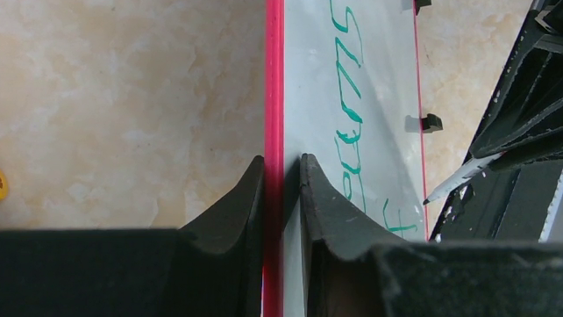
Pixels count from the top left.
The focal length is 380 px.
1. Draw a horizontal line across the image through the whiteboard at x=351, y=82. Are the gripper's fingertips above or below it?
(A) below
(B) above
A
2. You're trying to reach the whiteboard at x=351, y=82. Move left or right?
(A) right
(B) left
A
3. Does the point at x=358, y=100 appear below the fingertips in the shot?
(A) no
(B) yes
A
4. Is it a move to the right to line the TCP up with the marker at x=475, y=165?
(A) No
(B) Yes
B
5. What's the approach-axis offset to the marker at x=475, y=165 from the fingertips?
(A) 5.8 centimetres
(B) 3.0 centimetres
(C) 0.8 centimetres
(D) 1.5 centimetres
A
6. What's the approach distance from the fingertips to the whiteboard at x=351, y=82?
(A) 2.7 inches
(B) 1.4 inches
A
